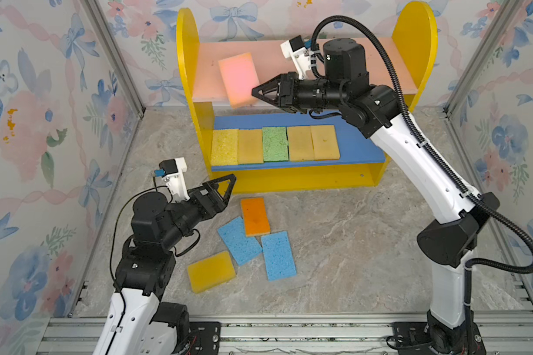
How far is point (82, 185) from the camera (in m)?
0.919
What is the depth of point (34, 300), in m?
0.732
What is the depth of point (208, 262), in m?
0.861
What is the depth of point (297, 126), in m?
0.968
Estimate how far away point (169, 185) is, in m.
0.651
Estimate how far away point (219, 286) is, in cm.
83.2
